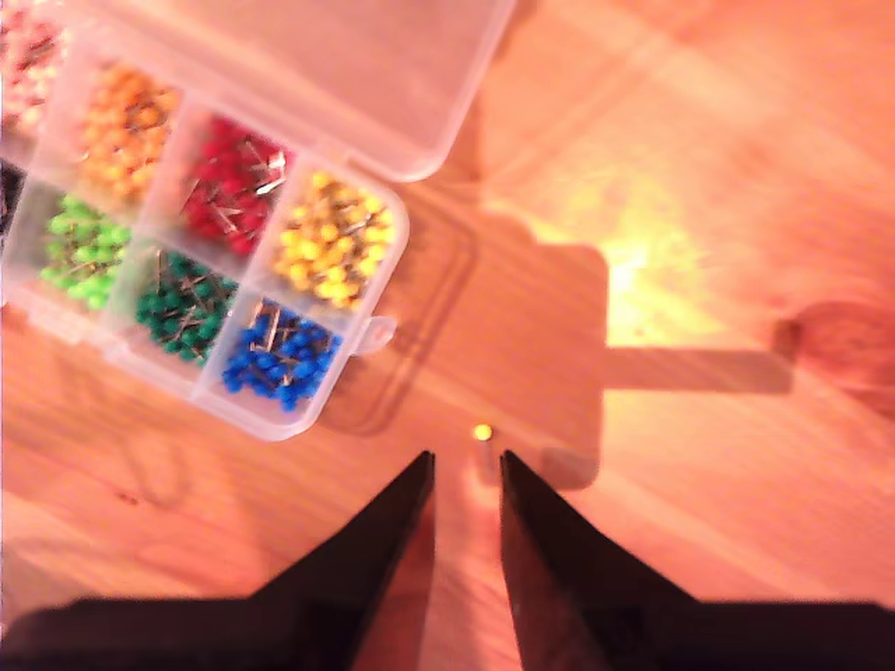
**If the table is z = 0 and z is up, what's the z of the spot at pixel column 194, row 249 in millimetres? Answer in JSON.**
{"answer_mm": 16}

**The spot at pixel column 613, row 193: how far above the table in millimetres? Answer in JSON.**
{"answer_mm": 0}

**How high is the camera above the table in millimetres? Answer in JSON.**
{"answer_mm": 152}

